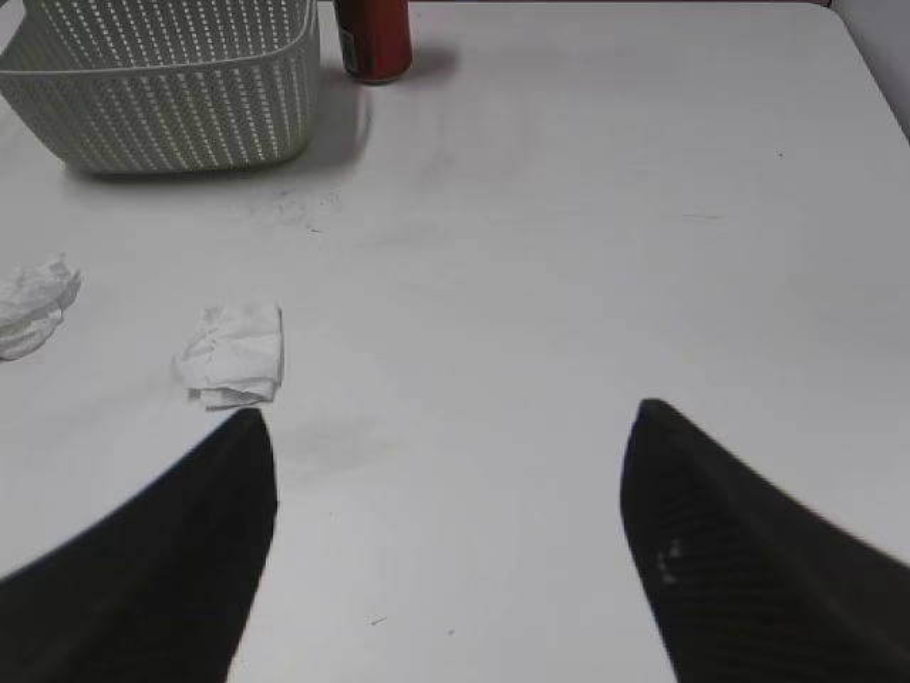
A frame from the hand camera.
[INFO] gripper advance needed to reach the basket @ (164, 86): 340 millimeters
[INFO] TCP lateral offset to the basket @ (164, 86): left 163 millimeters
[INFO] wrist image vertical delta from the tool axis to the basket @ (164, 86): up 25 millimeters
